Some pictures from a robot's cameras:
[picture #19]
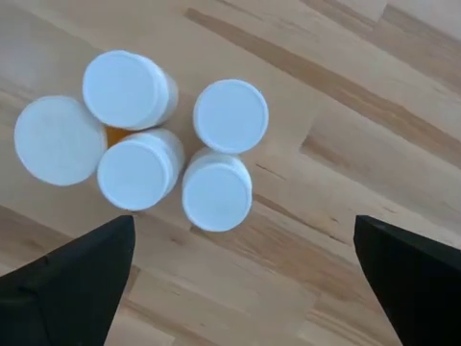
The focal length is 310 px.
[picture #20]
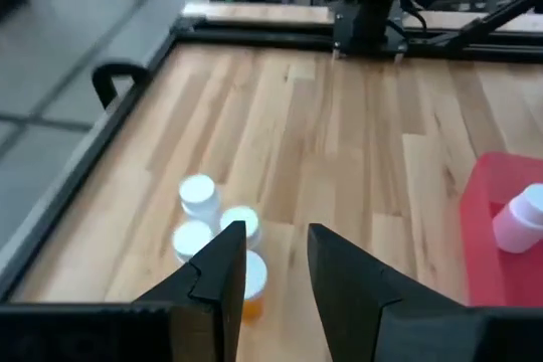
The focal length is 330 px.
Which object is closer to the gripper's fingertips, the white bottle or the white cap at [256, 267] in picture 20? white cap
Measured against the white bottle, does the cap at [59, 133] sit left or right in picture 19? left
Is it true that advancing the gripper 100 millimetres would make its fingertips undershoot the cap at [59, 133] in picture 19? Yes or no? No.
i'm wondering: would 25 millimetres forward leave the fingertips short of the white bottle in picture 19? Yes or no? Yes.
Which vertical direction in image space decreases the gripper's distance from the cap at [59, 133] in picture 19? up
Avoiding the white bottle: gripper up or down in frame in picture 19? down
